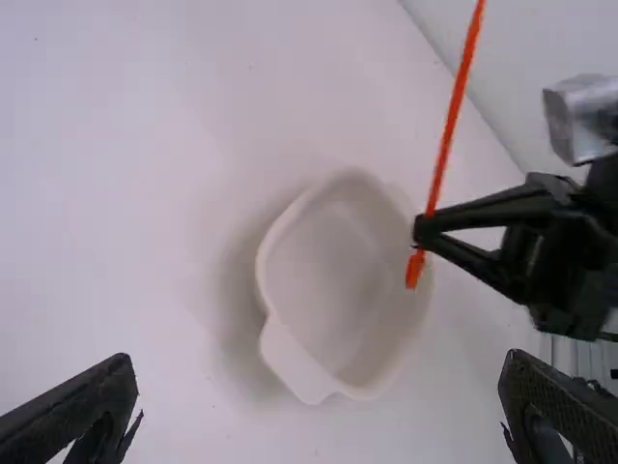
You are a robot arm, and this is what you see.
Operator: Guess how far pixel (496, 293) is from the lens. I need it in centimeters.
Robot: 52.0 cm or so.
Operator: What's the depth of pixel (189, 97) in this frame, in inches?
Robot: Roughly 12.3 in.
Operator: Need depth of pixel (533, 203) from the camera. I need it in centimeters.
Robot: Pixel (533, 203) sits about 21.9 cm away.
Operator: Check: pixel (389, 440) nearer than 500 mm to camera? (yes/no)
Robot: yes
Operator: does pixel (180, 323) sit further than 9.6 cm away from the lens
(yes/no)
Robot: yes
